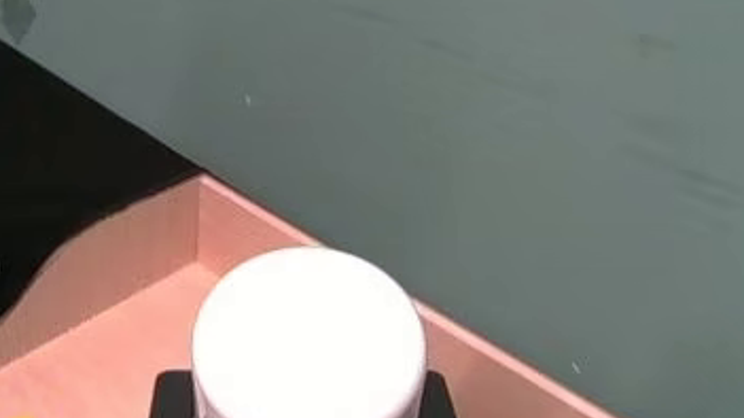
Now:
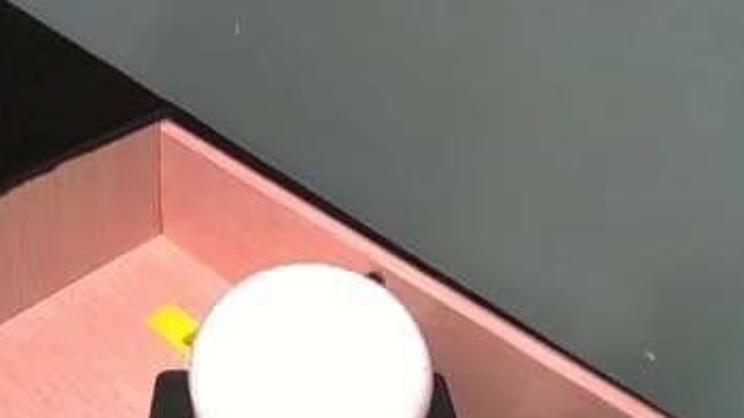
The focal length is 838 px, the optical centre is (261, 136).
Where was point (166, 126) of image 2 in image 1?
[205, 179]
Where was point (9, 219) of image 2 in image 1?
[94, 245]
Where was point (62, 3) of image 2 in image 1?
[95, 72]
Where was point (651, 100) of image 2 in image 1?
[569, 166]
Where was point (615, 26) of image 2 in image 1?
[542, 110]
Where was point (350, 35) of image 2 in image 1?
[342, 109]
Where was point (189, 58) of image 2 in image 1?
[207, 123]
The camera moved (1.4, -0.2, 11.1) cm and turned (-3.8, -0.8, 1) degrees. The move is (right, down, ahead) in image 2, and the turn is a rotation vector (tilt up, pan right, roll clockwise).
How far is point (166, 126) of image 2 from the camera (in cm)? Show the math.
Same point in image 1: (205, 179)
Lens distortion: small
With the camera's turn undone = (205, 179) rotated by (3.8, 0.8, -1) degrees = (217, 124)
Shift in x = 217 - 166 = 51 px
Pixels from centre = 217 - 261 = -44 px
Depth = (focal length * move right - pixels from centre * move ahead) / shift = (838 * 1.4 - (-44) * 11.1) / 51 = (1173.2 - (-488.4)) / 51 = 1661.6 / 51 = 32.6 cm
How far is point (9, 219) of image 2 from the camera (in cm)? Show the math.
Same point in image 1: (94, 245)
Lens distortion: small
With the camera's turn undone = (94, 245) rotated by (3.8, 0.8, -1) degrees = (109, 191)
Shift in x = 109 - 9 = 100 px
Pixels from centre = 109 - 261 = -152 px
Depth = (focal length * move right - pixels from centre * move ahead) / shift = (838 * 1.4 - (-152) * 11.1) / 100 = (1173.2 - (-1687.2)) / 100 = 2860.4 / 100 = 28.6 cm
